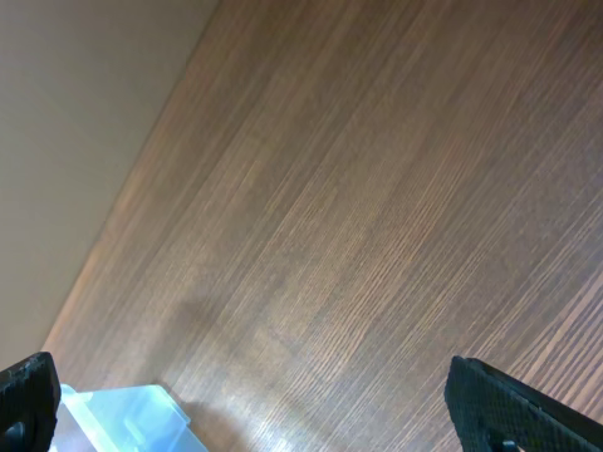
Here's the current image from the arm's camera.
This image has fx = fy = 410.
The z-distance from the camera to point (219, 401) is 18 inches.
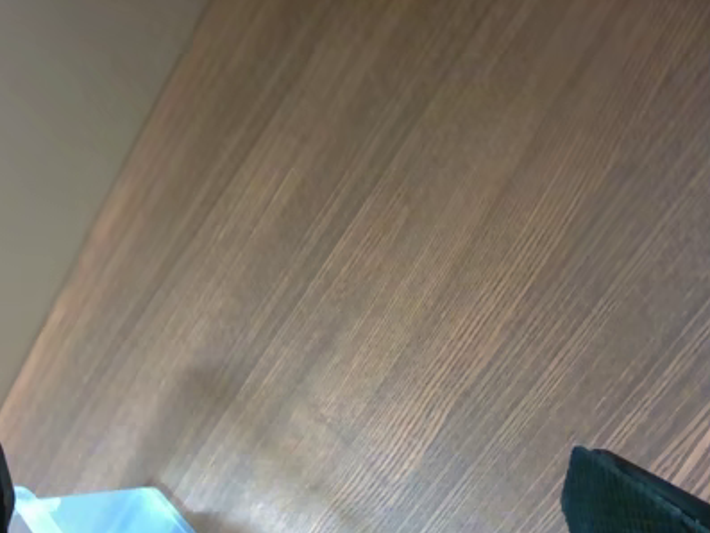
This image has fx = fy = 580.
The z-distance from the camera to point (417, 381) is 16 inches.
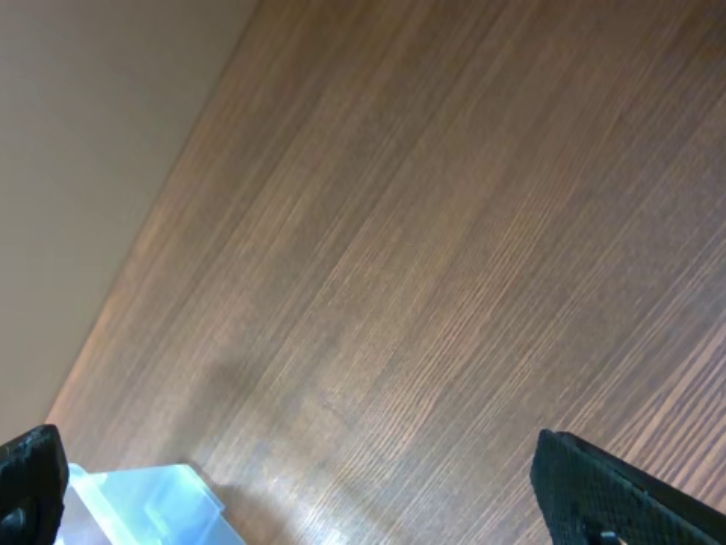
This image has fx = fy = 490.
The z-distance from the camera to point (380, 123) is 18 inches.
